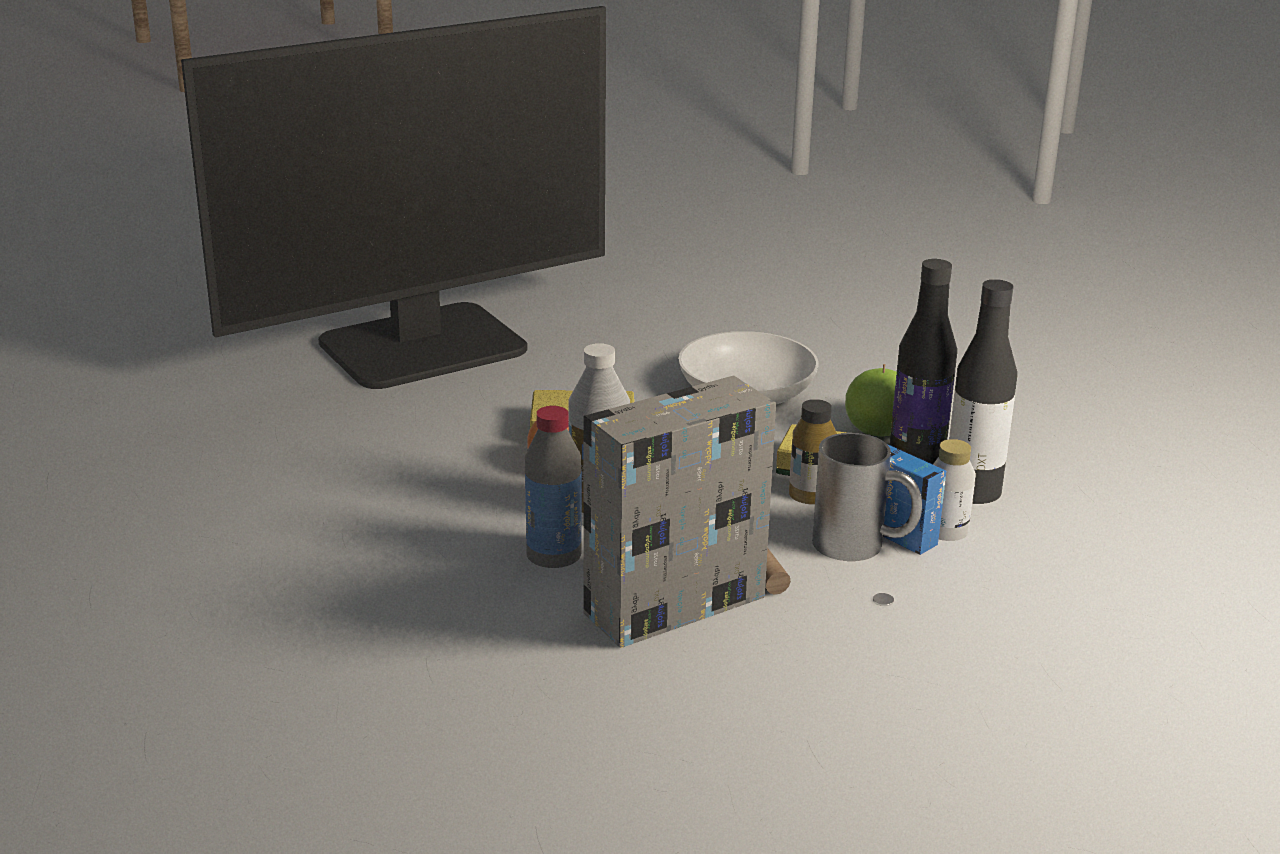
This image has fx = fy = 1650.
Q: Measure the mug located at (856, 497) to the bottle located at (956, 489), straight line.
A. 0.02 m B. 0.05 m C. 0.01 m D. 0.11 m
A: D
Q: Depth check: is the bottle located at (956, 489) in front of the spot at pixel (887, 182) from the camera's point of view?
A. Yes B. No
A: A
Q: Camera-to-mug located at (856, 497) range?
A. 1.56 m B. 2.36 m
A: A
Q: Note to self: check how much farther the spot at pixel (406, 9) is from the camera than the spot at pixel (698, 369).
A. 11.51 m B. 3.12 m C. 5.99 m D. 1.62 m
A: D
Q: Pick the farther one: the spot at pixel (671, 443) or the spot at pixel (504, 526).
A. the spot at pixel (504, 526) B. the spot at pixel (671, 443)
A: A
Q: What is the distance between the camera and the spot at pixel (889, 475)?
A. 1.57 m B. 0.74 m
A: A
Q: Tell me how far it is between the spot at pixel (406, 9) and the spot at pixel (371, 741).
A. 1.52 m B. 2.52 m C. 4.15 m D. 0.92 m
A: B
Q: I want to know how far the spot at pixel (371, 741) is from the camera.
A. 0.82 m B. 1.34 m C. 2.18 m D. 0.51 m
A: B
